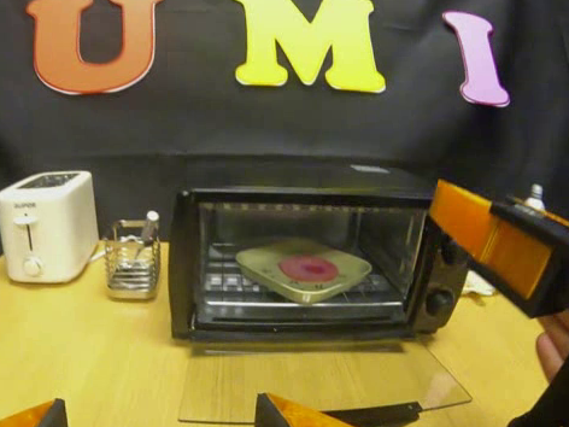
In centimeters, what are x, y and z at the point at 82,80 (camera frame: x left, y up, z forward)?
(38.8, 32.3, 66.8)

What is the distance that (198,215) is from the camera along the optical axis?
357 mm

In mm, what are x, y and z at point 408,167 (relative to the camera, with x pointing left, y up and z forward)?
(-283, 118, 832)

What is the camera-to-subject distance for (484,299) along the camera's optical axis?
1.820ft

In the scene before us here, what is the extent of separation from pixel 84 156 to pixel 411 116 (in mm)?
711

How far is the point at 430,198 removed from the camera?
0.394 metres

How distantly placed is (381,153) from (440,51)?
0.337 m

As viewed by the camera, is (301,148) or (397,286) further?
(301,148)

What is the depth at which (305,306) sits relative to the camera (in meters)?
0.425

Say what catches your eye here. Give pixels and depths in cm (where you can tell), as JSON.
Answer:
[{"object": "electric oven", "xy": [314, 262], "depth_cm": 50.1}, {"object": "small wire holder", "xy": [133, 259]}]

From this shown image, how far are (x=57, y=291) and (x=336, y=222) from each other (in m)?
0.457

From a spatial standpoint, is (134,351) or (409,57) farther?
(409,57)

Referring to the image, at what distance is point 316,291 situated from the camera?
0.424m

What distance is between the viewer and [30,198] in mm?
433

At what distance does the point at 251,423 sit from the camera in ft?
0.953

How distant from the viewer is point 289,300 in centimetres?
42.9

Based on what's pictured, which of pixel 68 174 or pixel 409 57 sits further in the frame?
pixel 409 57

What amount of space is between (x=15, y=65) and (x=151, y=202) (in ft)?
1.502
